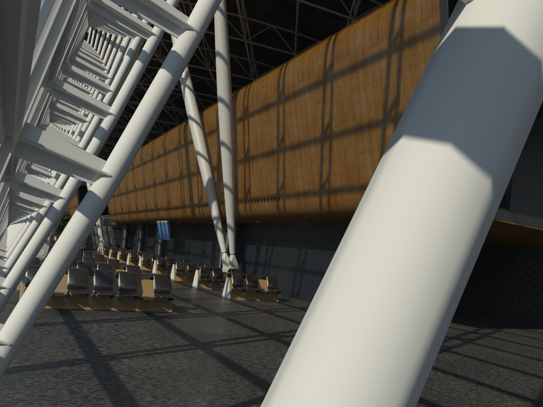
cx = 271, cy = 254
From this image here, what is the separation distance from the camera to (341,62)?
13.0 m

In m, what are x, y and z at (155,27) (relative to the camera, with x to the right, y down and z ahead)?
(-1.40, -2.73, 5.63)

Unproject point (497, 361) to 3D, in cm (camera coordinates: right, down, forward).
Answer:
(448, 213, 927)

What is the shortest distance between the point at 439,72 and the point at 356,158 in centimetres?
1301

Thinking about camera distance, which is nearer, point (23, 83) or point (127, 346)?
point (23, 83)

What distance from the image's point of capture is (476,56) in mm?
488

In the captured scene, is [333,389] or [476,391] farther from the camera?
[476,391]

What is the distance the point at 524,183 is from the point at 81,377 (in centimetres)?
2063

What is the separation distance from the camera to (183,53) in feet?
9.98

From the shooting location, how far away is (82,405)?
4.53 meters

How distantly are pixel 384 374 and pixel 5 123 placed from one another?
2.48 meters

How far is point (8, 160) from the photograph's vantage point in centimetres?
260

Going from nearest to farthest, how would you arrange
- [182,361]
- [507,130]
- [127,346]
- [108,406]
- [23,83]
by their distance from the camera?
1. [507,130]
2. [23,83]
3. [108,406]
4. [182,361]
5. [127,346]

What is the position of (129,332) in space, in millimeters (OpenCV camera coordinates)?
(-2522, 1384, 8313)

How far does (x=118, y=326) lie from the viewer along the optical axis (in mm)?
8697

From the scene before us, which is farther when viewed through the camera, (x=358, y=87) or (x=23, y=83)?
(x=358, y=87)

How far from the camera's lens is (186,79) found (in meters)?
21.6

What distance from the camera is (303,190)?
51.3ft

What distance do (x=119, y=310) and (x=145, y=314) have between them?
0.67m

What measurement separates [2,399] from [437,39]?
34.0 ft

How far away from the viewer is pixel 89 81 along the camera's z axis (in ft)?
25.7

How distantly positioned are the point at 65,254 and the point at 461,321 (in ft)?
51.5

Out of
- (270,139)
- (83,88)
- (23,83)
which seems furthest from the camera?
(270,139)
